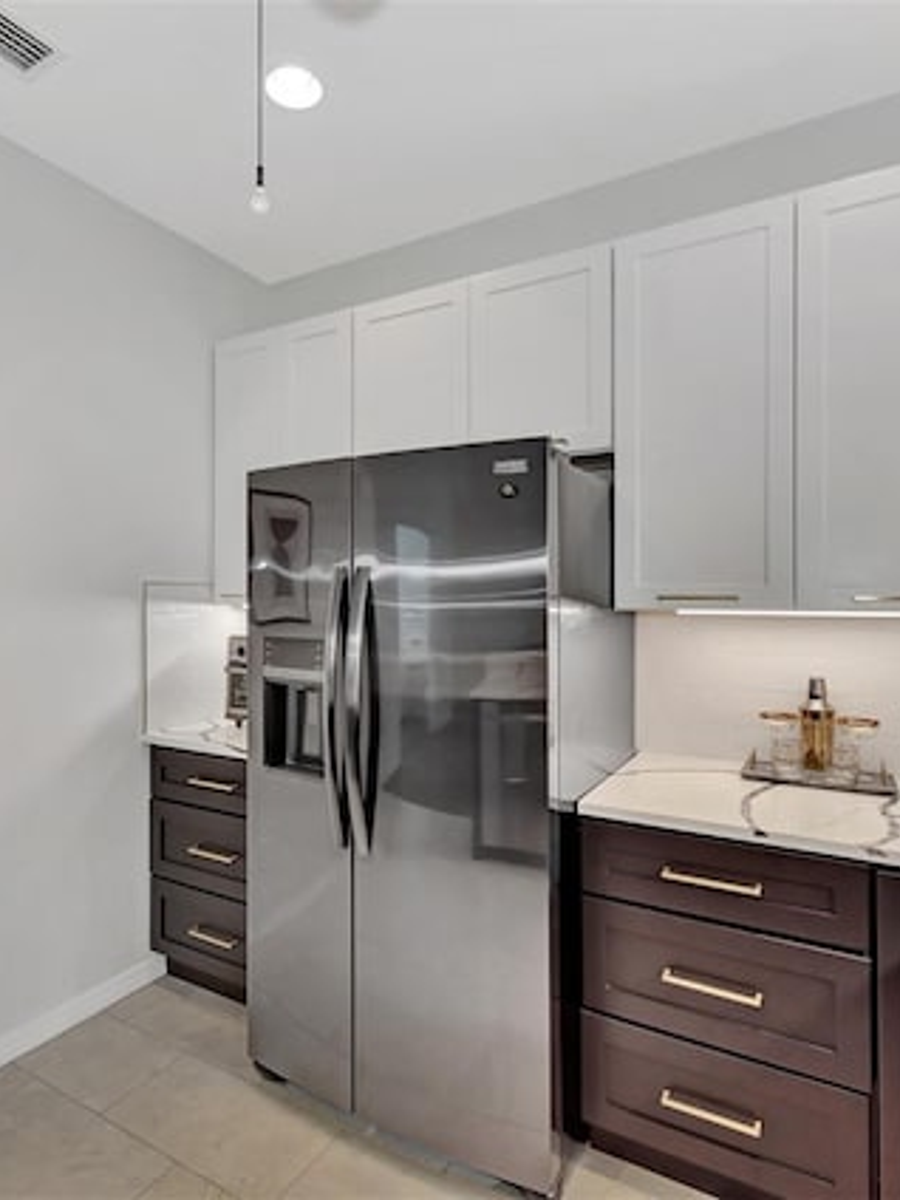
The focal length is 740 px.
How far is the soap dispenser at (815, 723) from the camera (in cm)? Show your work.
Edge pixels: (817, 676), (817, 772)
Actual span ~ 26.2 cm
Span in pixels = 772 - 676 = 96 px
Distance from the camera = focal length * actual span / span in pixels = 740 * 26.2 / 96 = 202.0 cm
